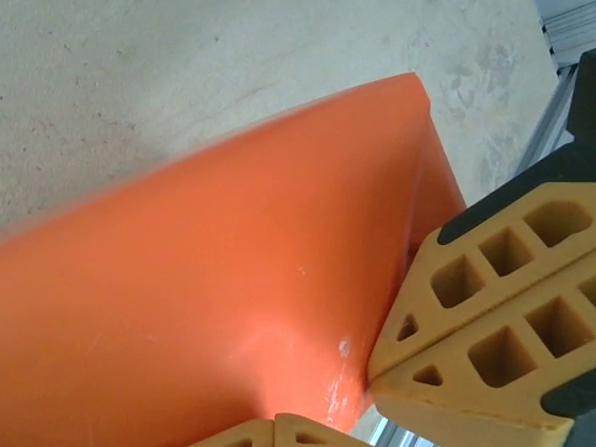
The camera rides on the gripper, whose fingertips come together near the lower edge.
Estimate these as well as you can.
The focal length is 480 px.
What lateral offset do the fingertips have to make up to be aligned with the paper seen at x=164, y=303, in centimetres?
Best guess: 1.8 centimetres left.
